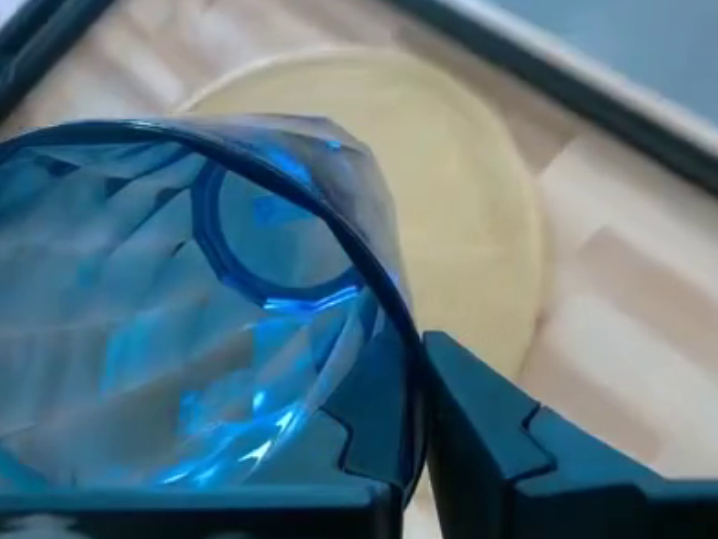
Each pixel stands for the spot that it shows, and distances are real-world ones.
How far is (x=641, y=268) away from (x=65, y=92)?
54.1 cm

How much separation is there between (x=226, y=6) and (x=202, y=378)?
495 mm

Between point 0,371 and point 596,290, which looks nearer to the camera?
point 0,371

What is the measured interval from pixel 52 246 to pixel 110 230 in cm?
1.4

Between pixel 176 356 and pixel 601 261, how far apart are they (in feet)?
1.03

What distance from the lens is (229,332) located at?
0.16m

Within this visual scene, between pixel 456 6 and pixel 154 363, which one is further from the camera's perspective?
pixel 456 6

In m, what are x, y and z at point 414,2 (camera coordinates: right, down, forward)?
(0.046, -0.218, 0.481)

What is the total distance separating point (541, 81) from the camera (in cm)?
43.0

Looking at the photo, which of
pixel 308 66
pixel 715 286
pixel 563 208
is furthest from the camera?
pixel 308 66

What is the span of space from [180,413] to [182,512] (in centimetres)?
11.6

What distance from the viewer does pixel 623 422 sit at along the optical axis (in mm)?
355

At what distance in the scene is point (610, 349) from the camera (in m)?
0.37

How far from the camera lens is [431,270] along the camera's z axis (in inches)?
16.42

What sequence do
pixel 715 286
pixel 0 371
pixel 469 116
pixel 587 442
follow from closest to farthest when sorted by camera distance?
pixel 587 442
pixel 0 371
pixel 715 286
pixel 469 116

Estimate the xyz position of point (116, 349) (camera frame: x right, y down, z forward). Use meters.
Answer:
(-0.058, 0.019, 0.143)

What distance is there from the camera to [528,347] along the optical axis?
0.38m

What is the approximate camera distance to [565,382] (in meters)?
0.37

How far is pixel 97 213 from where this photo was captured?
138 mm

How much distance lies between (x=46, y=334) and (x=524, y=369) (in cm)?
30.9

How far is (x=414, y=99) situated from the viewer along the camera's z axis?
460mm

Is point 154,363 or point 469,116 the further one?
point 469,116

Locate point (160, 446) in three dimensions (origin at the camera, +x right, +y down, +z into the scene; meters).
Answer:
(-0.045, 0.040, 0.135)
